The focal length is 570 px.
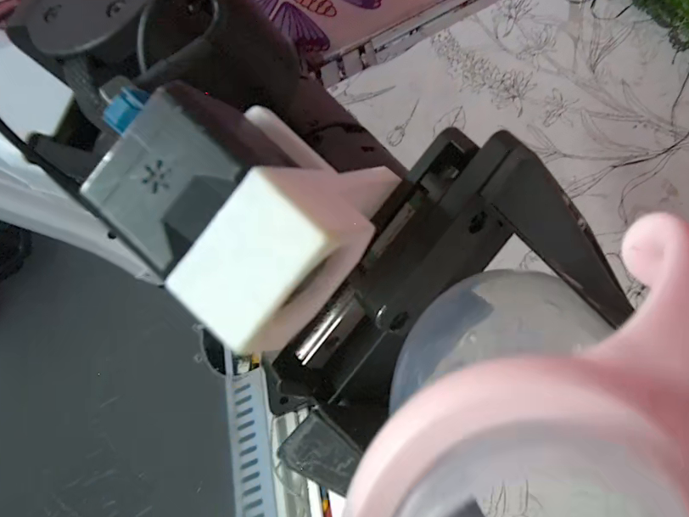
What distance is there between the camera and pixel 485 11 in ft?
1.97

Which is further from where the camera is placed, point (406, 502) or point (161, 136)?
point (161, 136)

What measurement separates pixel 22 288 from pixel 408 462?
2.626ft

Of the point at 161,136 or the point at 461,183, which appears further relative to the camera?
the point at 461,183

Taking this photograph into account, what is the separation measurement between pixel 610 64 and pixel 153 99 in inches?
19.45

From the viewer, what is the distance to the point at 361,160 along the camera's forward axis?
0.724 feet

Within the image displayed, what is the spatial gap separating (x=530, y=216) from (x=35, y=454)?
0.66m

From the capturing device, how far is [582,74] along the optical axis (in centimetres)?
51.4

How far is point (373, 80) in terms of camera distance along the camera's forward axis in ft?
2.13

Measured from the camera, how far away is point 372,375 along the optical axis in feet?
0.62

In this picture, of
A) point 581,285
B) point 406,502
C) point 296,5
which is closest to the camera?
point 406,502

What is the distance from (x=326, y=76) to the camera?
2.341 feet

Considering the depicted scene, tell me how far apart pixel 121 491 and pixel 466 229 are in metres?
0.54

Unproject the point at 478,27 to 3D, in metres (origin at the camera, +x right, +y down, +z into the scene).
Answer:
(0.145, -0.232, 0.599)

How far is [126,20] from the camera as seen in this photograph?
181 millimetres

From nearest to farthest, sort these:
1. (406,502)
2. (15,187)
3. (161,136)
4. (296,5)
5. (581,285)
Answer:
(406,502)
(161,136)
(581,285)
(15,187)
(296,5)

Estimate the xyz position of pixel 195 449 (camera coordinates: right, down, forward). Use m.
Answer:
(-0.127, 0.165, 0.588)

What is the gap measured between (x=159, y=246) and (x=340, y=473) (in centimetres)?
8.8

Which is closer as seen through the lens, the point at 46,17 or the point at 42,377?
the point at 46,17

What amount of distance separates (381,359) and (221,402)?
43.2cm

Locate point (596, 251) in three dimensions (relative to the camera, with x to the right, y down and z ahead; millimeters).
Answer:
(75, -2, 158)

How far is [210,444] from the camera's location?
582mm

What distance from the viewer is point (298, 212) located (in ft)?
0.38
